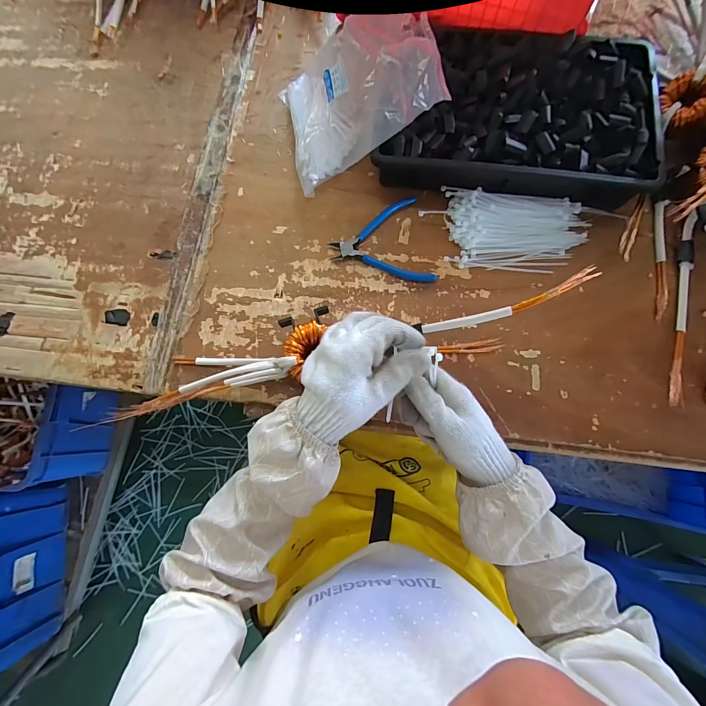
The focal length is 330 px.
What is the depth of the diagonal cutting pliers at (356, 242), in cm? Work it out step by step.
Edges: (328, 243), (437, 278)
Physical size parallel to the image plane ~ 15.8 cm
Apparent size = sqrt((437 - 328)**2 + (278 - 243)**2) = 114 px
Depth = focal length * physical size / apparent size = 330 * 15.8 / 114 = 45.7 cm
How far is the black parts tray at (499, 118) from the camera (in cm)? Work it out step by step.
Edges: (373, 151), (662, 183)
Physical size parallel to the image plane ~ 41.0 cm
Apparent size = sqrt((662 - 373)**2 + (183 - 151)**2) = 291 px
Depth = focal length * physical size / apparent size = 330 * 41.0 / 291 = 46.5 cm
